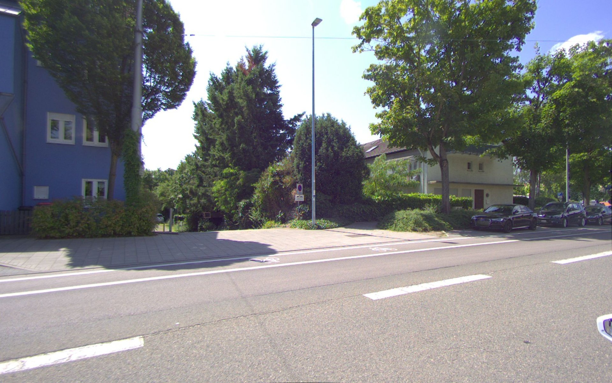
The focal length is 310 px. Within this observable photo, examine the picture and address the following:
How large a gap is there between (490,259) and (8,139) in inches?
649

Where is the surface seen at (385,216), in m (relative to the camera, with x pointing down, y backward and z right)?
(1.20, -17.39, 4.29)

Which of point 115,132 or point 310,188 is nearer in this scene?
point 115,132

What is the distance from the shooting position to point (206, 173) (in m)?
30.3

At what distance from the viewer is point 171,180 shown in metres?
50.9

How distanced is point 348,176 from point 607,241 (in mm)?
11729

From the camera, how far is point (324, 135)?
18.7m

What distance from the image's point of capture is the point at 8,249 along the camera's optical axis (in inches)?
335

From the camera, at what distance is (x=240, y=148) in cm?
2729

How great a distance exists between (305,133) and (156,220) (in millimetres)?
9714

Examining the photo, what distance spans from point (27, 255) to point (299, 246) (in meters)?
7.33

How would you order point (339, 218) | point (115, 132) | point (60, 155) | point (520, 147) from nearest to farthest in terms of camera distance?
point (115, 132) → point (60, 155) → point (339, 218) → point (520, 147)

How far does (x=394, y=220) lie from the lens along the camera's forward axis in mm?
16416

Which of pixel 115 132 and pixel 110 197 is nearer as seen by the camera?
pixel 110 197

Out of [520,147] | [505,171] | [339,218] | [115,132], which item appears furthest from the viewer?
[505,171]

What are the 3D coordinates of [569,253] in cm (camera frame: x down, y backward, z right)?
(155, -846, 703)

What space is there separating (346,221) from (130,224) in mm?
10947

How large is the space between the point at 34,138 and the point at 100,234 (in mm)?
5816

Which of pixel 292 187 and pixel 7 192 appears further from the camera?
pixel 292 187

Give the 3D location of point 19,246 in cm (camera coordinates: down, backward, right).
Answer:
(143, -890, -820)

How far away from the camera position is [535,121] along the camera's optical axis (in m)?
22.9

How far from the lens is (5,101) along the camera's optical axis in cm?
1153

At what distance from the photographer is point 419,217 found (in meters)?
17.0
